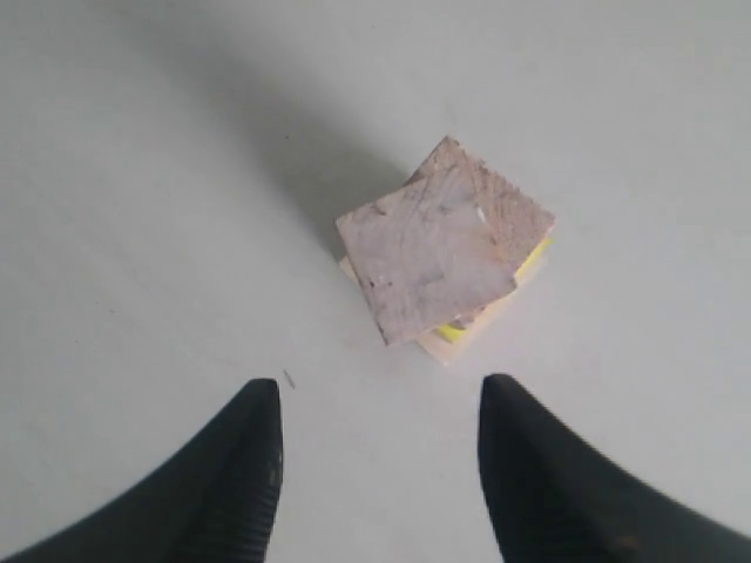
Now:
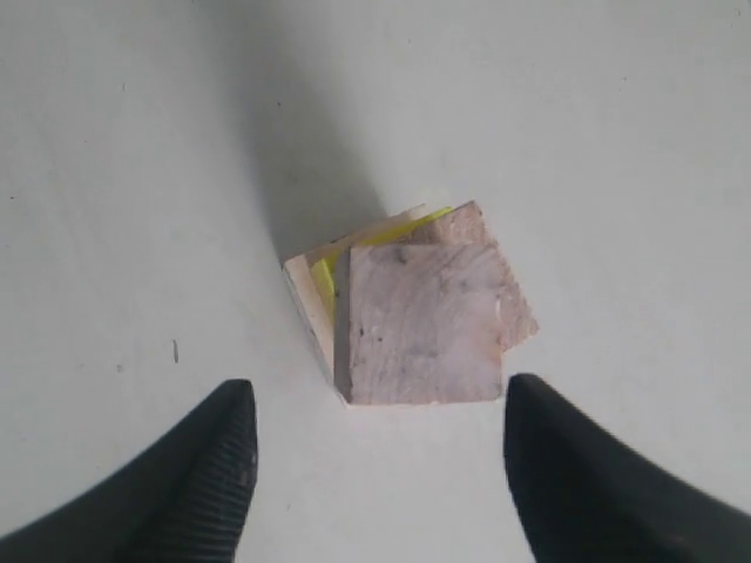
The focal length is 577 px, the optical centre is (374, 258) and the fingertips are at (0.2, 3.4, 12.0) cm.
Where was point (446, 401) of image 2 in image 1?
[468, 310]
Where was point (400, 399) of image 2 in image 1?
[427, 325]
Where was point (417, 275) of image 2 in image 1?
[399, 218]
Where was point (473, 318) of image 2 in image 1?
[463, 232]
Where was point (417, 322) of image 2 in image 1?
[415, 256]
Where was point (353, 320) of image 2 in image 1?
[361, 278]
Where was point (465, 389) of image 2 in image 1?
[479, 294]
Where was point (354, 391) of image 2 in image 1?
[386, 334]
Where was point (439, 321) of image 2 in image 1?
[434, 248]
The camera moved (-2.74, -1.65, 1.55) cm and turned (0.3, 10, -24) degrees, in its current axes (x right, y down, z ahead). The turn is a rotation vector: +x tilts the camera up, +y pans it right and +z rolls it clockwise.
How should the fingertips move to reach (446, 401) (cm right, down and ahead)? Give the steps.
In image 1: (468, 310)
Lens distortion: small
With the camera's turn undone = (468, 310) rotated by (-0.3, -10, 24) degrees = (340, 325)
Parallax in x = 340 - 446 = -106 px
Pixels from centre = 340 - 374 = -34 px
Depth = (focal length * move right - pixels from centre * move ahead) / parallax = (577 * (-2.74) - (-34) * 1.55) / (-106) = (-1580.98 - (-52.7)) / (-106) = -1528.28 / (-106) = 14.4 cm
Right of the camera = (x - centre x) * depth / focal length = (446 - 374) * 14.4 / 577 = 1.8 cm
Down from the camera = (y - centre y) * depth / focal length = (401 - 258) * 14.4 / 577 = 3.6 cm
From the fingertips = (right, down, depth) - fingertips = (1.8, 3.6, 14.4) - (0.2, 3.4, 12.0) = (1.6, 0.2, 2.4) cm
Between the fingers? no
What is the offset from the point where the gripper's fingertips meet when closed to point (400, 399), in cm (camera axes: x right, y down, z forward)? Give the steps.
In image 1: (427, 325)
Lens distortion: small
With the camera's turn undone = (427, 325) rotated by (-0.3, -10, 24) degrees = (296, 323)
Parallax in x = 296 - 400 = -104 px
Pixels from centre = 296 - 374 = -78 px
Depth = (focal length * move right - pixels from centre * move ahead) / parallax = (577 * (-2.74) - (-78) * 1.55) / (-104) = (-1580.98 - (-120.9)) / (-104) = -1460.08 / (-104) = 14.0 cm
Right of the camera = (x - centre x) * depth / focal length = (400 - 374) * 14.0 / 577 = 0.6 cm
Down from the camera = (y - centre y) * depth / focal length = (399 - 258) * 14.0 / 577 = 3.4 cm
From the fingertips = (right, down, depth) - fingertips = (0.6, 3.4, 14.0) - (0.2, 3.4, 12.0) = (0.4, 0.0, 2.0) cm
Between the fingers? no
